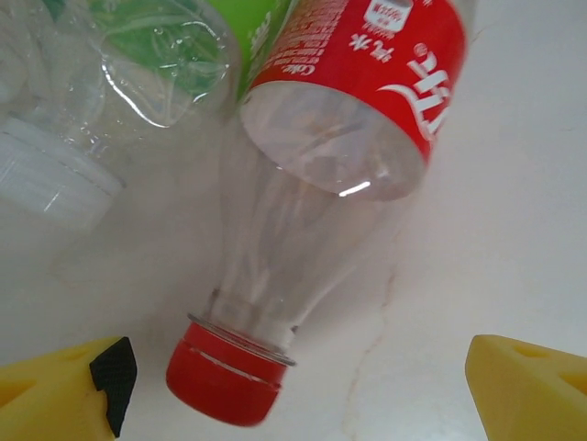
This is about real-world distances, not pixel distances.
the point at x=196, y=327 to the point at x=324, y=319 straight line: 0.061 meters
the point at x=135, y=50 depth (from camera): 0.090 meters
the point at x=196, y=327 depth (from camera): 0.091 meters
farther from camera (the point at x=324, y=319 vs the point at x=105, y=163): The point at x=324, y=319
